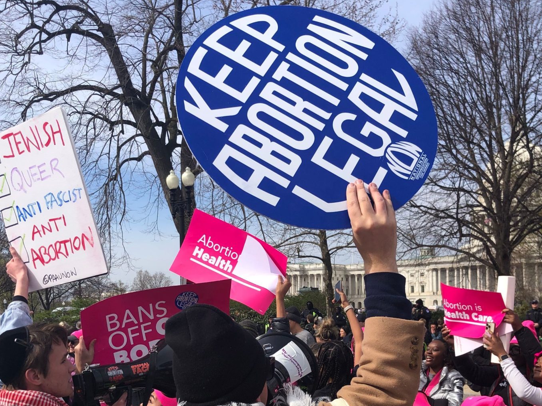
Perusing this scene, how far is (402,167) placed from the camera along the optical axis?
73.6 inches

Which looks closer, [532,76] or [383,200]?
[383,200]

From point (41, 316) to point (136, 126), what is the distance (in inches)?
425

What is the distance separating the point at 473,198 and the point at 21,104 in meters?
16.3

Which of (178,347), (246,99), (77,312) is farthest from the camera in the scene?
(77,312)

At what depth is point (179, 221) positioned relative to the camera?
12.8 m

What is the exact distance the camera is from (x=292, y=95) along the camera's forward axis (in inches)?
74.8

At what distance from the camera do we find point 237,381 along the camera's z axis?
58.9 inches

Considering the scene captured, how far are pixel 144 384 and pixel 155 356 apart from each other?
0.22 meters

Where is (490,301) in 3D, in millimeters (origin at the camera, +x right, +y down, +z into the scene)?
(1917, 861, 5114)

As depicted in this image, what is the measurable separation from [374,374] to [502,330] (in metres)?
4.09

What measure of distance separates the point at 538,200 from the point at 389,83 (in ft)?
75.2

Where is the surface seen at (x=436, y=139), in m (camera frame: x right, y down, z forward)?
(0.56, -0.21, 1.97)

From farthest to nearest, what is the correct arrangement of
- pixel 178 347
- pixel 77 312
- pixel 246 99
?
pixel 77 312 → pixel 246 99 → pixel 178 347

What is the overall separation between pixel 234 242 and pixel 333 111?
3403 mm

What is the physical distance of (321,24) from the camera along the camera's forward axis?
203cm

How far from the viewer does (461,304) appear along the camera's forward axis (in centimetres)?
530

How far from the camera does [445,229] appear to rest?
2190cm

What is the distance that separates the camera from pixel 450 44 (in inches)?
839

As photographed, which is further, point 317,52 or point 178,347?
point 317,52

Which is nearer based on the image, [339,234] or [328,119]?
[328,119]

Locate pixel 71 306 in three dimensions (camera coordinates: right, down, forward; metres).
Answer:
(-7.00, 3.61, 20.33)

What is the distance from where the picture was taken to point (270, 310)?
23857mm
